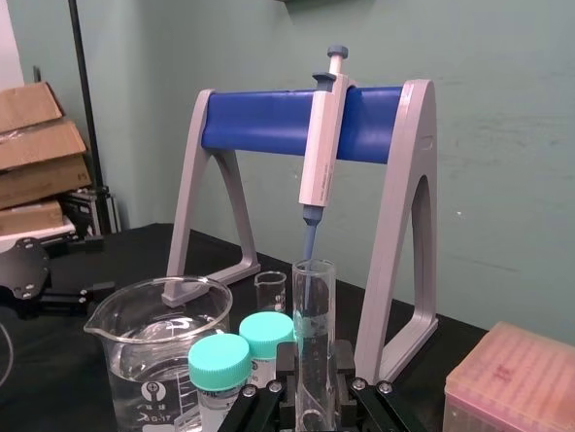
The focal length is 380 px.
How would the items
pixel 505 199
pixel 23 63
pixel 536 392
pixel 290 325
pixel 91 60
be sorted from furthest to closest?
pixel 23 63 → pixel 91 60 → pixel 505 199 → pixel 536 392 → pixel 290 325

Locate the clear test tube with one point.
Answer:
(313, 310)

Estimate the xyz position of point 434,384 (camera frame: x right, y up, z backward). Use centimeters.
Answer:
(13.8, -15.8, -35.4)

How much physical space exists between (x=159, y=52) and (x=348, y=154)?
3.657ft

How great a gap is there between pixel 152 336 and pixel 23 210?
5.286 ft

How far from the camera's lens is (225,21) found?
3.326ft

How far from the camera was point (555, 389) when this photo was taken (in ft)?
0.909

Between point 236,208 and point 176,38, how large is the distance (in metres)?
0.851

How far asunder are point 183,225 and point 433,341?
330mm

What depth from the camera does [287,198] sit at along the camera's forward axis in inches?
39.31

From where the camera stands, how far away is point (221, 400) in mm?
205

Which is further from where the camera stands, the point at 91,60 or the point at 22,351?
the point at 91,60

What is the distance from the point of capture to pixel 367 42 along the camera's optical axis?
0.759 meters

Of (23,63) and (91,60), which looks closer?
(91,60)

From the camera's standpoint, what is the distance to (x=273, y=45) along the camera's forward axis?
3.021 feet

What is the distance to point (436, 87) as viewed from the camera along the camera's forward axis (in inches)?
27.06

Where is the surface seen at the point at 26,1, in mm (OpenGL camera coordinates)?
(-1324, 1089, -1947)

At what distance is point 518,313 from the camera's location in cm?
67.4
